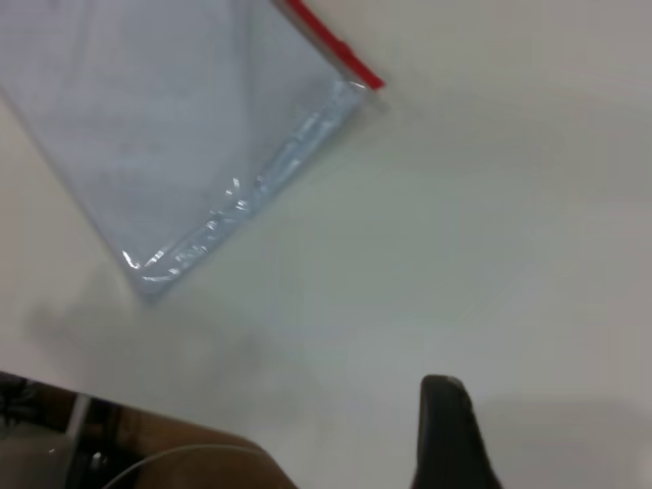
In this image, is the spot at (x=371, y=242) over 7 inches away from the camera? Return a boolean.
true
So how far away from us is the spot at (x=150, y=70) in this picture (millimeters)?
roughly 505 millimeters
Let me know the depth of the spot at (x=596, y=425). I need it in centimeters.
roughly 38.2 centimeters
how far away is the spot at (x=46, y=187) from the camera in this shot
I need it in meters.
roughly 0.504 meters
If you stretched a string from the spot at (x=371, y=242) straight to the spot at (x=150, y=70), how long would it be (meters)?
roughly 0.233 meters
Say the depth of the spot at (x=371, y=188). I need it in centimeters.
roughly 44.7 centimeters
